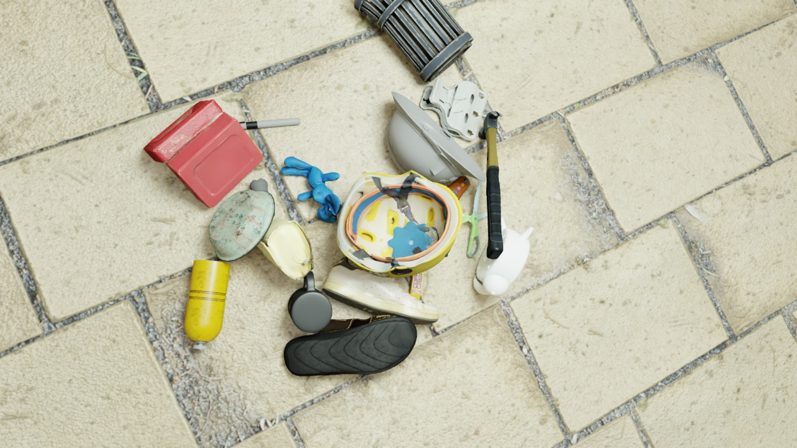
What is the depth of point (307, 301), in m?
1.07
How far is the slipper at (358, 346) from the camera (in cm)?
113.0
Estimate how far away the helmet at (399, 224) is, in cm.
110.5
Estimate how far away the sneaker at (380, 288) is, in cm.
116.6
